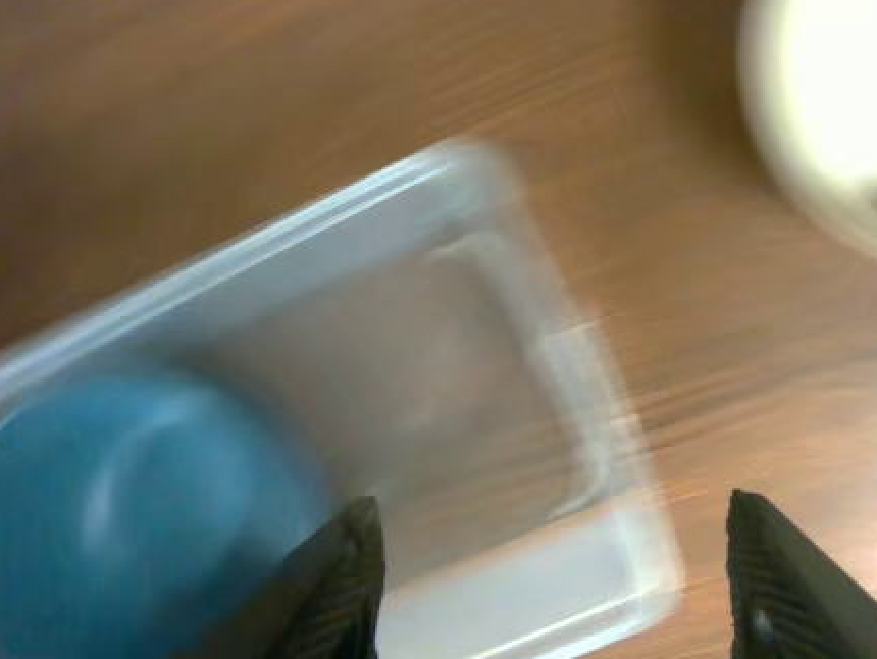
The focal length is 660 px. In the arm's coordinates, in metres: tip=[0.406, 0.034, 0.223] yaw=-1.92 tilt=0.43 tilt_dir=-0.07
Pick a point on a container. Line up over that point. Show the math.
Container: at (378, 313)
Where the gripper would land: (599, 353)
Error right in the image ≈ -0.113 m
Error up in the image ≈ 0.018 m
Image right, in the arm's axes = (cos(yaw), sin(yaw)) = (cos(-1.92), sin(-1.92)) = (-0.342, -0.940)
Image up, in the arm's axes = (-sin(yaw), cos(yaw)) = (0.940, -0.342)
Move = error right · image right + error up · image up = -0.113 · (-0.342, -0.940) + 0.018 · (0.940, -0.342) = (0.056, 0.100) m
Goal = tip + move = (0.406, 0.034) + (0.056, 0.100) = (0.462, 0.134) m
Length of the move = √(0.056² + 0.100²) = 0.115 m
Lined up before moving (within 0.02 m)? 0.115 ≥ 0.02, so no
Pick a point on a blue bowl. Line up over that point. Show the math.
Blue bowl: at (143, 502)
Where the gripper would land: (599, 353)
Error right in the image ≈ -0.225 m
Error up in the image ≈ -0.077 m
Image right, in the arm's axes = (cos(yaw), sin(yaw)) = (cos(-1.92), sin(-1.92)) = (-0.342, -0.940)
Image up, in the arm's axes = (-sin(yaw), cos(yaw)) = (0.940, -0.342)
Move = error right · image right + error up · image up = -0.225 · (-0.342, -0.940) + (-0.077) · (0.940, -0.342) = (0.005, 0.238) m
Goal = tip + move = (0.406, 0.034) + (0.005, 0.238) = (0.411, 0.272) m
Length of the move = √(0.005² + 0.238²) = 0.238 m
Lined up before moving (within 0.02 m)? 0.238 ≥ 0.02, so no
